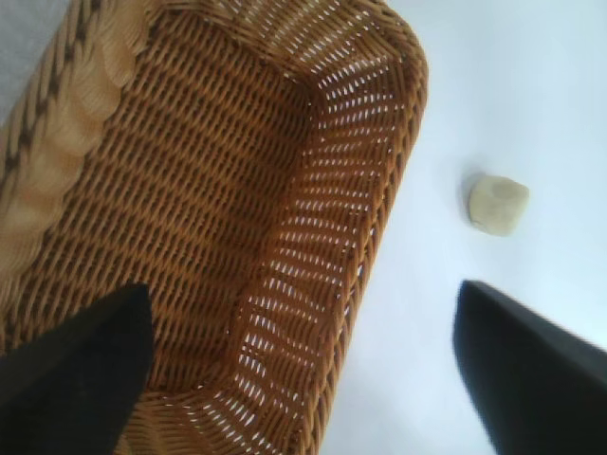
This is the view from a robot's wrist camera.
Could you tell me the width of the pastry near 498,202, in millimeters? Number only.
51

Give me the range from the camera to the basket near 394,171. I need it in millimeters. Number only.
292

